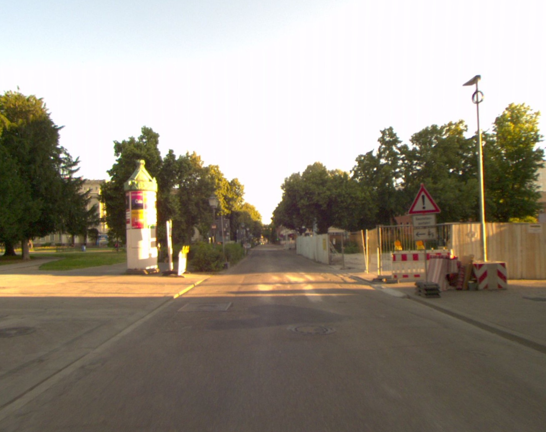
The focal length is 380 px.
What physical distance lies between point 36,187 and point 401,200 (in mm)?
38467

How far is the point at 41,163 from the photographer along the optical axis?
104 ft

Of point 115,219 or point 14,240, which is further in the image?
point 115,219

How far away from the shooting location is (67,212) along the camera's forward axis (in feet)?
104

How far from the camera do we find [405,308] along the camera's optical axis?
377 inches

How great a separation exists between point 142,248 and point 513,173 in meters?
64.1

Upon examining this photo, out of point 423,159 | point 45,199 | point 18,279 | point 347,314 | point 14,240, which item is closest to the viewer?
point 347,314

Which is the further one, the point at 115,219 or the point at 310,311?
the point at 115,219

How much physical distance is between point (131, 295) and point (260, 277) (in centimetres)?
694

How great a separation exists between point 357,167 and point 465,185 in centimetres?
1469

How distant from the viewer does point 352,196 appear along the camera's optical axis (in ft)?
142

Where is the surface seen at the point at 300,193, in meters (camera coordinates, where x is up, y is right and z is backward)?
(2.51, 3.08, -45.38)

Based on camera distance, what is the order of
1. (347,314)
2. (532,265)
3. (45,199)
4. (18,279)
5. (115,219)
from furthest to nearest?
(115,219) → (45,199) → (18,279) → (532,265) → (347,314)

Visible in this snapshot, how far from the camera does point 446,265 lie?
10.9 m

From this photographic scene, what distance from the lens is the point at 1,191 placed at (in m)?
24.2

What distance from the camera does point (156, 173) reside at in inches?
1482

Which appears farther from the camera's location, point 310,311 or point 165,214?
point 165,214

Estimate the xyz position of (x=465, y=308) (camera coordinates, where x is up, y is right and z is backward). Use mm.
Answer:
(-2189, 4456, -8984)

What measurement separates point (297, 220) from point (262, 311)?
183 ft

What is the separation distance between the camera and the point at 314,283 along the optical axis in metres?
14.3

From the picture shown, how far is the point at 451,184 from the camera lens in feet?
149

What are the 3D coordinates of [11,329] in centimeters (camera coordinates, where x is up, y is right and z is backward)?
(-219, -506, -696)

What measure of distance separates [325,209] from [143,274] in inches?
1494
